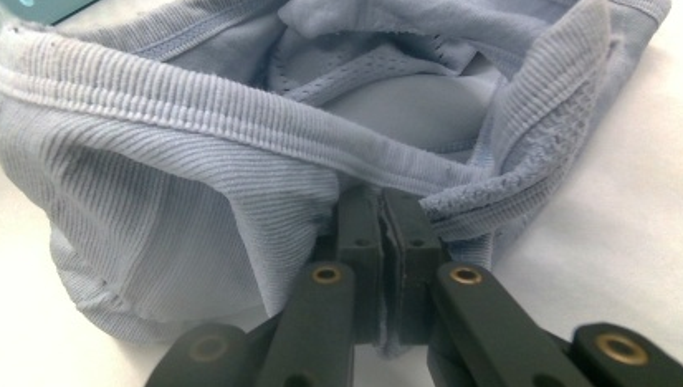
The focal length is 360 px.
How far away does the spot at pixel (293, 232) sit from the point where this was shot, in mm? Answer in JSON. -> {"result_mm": 89}
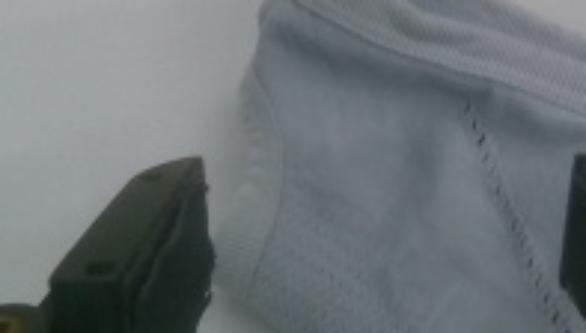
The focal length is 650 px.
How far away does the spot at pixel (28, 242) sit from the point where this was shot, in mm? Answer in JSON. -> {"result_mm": 178}
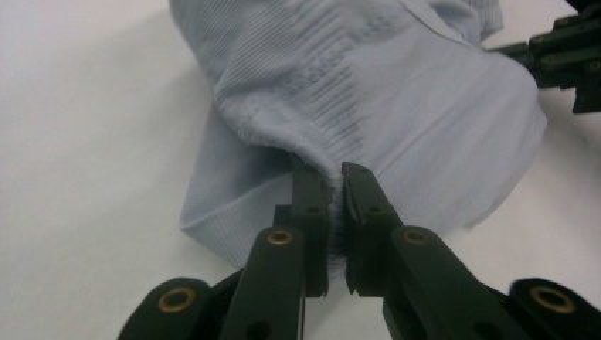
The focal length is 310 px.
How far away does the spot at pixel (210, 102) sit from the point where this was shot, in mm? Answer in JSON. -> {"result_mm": 169}
